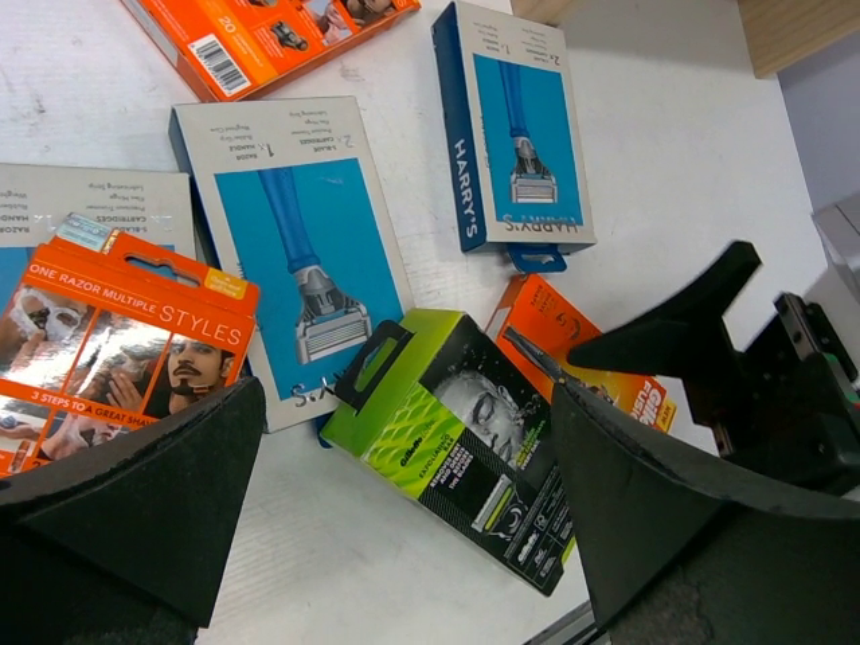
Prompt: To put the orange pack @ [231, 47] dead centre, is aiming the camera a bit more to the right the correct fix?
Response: no

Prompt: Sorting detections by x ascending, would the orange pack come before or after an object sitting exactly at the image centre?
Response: before

